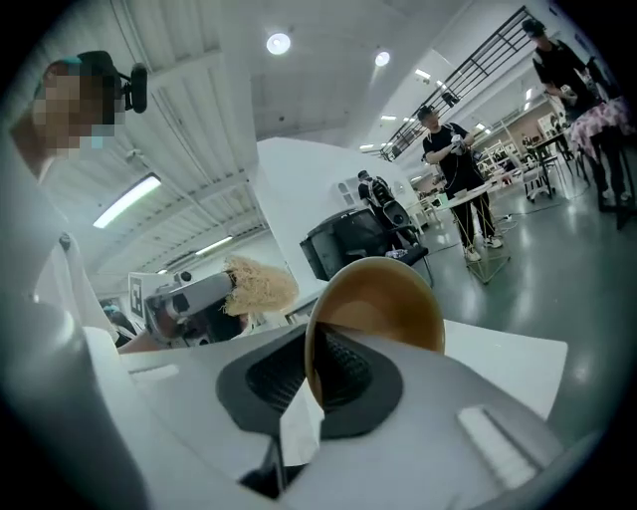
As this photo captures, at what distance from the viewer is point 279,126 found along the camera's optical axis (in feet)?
15.432

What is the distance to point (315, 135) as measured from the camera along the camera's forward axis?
576.0cm

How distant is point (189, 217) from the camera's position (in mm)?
2916

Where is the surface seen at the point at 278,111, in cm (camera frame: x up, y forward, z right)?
(478.9, 402.8, -125.1)

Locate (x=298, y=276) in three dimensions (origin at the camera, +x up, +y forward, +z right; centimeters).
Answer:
(-38.2, 208.1, -23.0)

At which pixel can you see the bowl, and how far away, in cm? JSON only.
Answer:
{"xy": [380, 302], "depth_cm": 13.9}

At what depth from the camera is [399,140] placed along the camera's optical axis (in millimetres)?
5024

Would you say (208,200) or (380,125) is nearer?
(208,200)

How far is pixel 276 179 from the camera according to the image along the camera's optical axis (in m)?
2.855

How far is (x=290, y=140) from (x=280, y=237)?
105.66 inches

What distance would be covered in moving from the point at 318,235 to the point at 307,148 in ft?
8.763

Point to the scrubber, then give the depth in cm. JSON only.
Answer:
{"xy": [261, 284], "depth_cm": 15.5}

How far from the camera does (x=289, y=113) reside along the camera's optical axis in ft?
14.126

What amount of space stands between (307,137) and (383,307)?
7307 mm

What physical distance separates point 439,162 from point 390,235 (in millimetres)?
940

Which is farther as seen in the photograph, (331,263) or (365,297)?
(331,263)

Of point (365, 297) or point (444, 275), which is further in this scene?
point (444, 275)

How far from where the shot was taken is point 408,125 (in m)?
4.269

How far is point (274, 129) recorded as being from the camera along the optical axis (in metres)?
4.788
